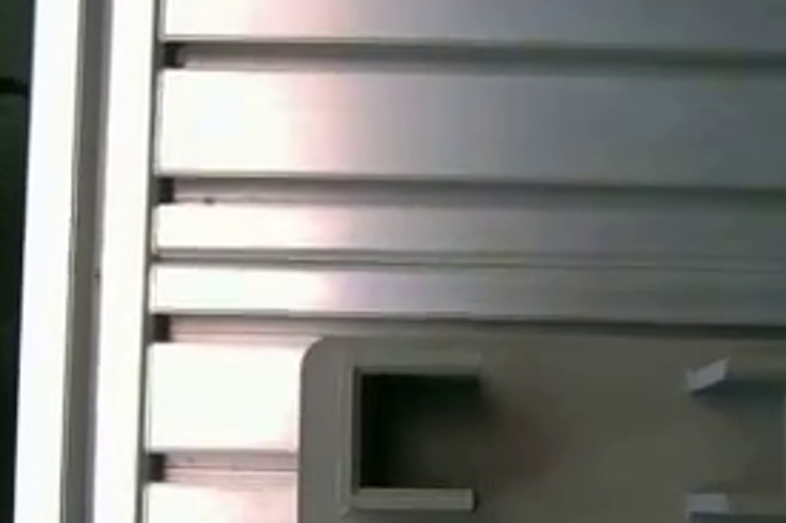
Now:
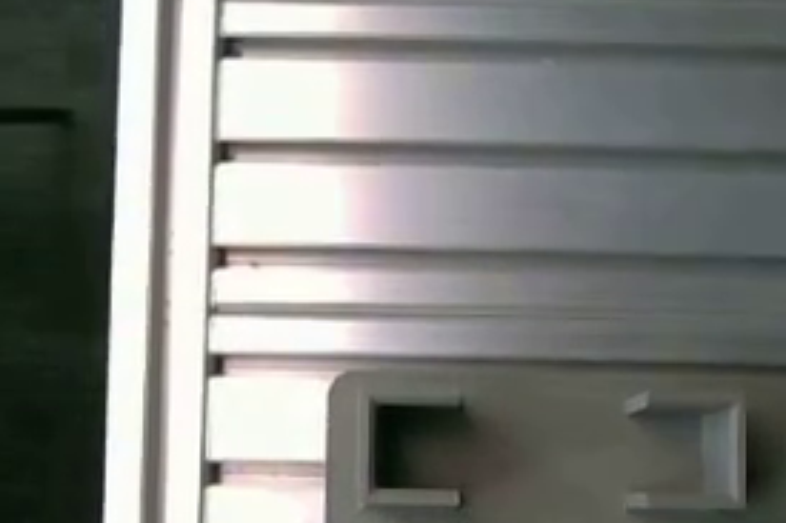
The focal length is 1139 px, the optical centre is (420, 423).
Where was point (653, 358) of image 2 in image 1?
[720, 320]
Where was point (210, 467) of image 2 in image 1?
[150, 459]
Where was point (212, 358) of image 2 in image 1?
[154, 319]
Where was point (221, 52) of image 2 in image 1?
out of view
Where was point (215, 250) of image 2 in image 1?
[159, 181]
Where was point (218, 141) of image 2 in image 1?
[162, 42]
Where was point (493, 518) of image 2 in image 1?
out of view
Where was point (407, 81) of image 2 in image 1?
out of view
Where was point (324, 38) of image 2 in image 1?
out of view
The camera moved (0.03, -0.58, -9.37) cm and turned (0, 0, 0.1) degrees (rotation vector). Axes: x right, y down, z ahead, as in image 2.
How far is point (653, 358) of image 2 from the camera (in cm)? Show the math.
In image 1: (720, 320)
Lens distortion: small
With the camera's turn undone = (720, 320) rotated by (0, 0, -0.1) degrees = (720, 319)
Shift in x = 720 - 653 = 67 px
Pixels from centre = 720 - 420 = 300 px
Depth = (focal length * move right - pixels from centre * move ahead) / shift = (1139 * 0.03 - 300 * (-9.37)) / 67 = (34.17 - (-2811)) / 67 = 2845.17 / 67 = 42.5 cm
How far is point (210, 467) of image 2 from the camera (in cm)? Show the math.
In image 1: (150, 459)
Lens distortion: small
With the camera's turn undone = (150, 459) rotated by (0, 0, -0.1) degrees = (150, 459)
Shift in x = 150 - 210 = -60 px
Pixels from centre = 150 - 420 = -270 px
Depth = (focal length * move right - pixels from centre * move ahead) / shift = (1139 * 0.03 - (-270) * (-9.37)) / (-60) = (34.17 - 2529.9) / (-60) = -2495.73 / (-60) = 41.6 cm
